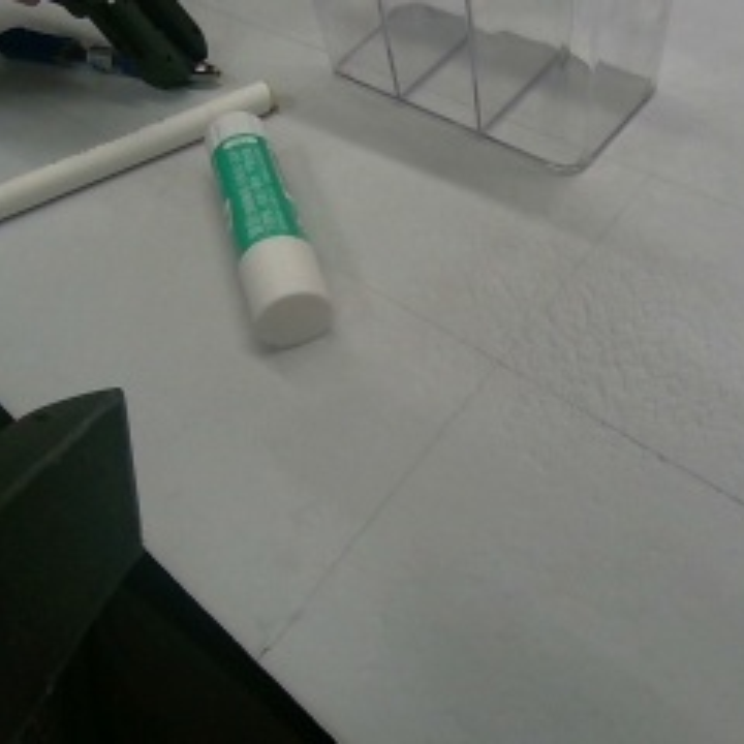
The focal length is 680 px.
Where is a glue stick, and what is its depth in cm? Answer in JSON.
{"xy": [280, 280], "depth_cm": 20.7}
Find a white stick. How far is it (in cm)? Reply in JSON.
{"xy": [75, 172], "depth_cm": 27.7}
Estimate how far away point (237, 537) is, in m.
0.195
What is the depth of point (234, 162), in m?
0.240
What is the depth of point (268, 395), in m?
0.217
